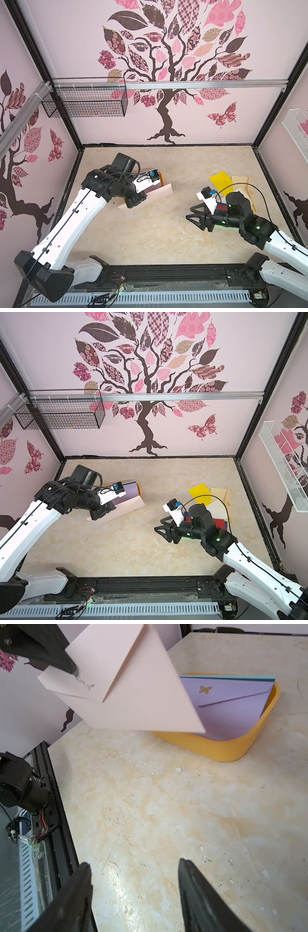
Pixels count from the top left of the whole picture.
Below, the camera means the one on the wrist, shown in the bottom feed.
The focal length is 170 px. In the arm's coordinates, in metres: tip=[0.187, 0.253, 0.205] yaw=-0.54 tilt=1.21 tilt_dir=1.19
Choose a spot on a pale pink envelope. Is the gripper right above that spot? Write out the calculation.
Pale pink envelope: at (134, 704)
Going straight down, the gripper lands at: (192, 906)
Error right in the image ~ 0.002 m
Error up in the image ~ 0.140 m
Image right, in the arm's axes = (cos(yaw), sin(yaw)) = (cos(-0.54), sin(-0.54)) = (0.858, -0.514)
Image up, in the arm's axes = (-sin(yaw), cos(yaw)) = (0.514, 0.858)
Move = error right * image right + error up * image up = 0.002 * (0.858, -0.514) + 0.140 * (0.514, 0.858) = (0.074, 0.119) m
Target = tip + move = (0.187, 0.253) + (0.074, 0.119) = (0.261, 0.372) m
Length of the move = sqrt(0.074**2 + 0.119**2) = 0.140 m
Lined up (within 0.02 m)? 0.140 >= 0.02, so no
